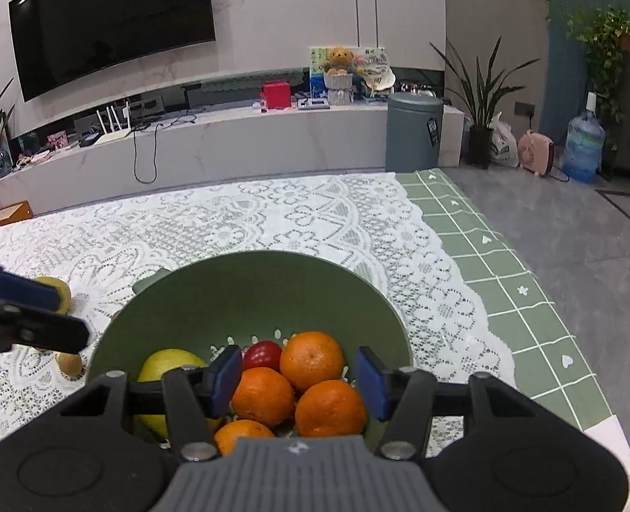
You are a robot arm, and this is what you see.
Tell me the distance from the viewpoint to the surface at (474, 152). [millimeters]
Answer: 1642mm
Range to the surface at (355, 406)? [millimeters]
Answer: 194mm
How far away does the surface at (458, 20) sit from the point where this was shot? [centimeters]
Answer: 139.8cm
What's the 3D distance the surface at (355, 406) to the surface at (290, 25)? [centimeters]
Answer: 173.5cm
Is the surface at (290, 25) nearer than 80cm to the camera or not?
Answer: no
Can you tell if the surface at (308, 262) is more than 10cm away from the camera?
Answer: yes
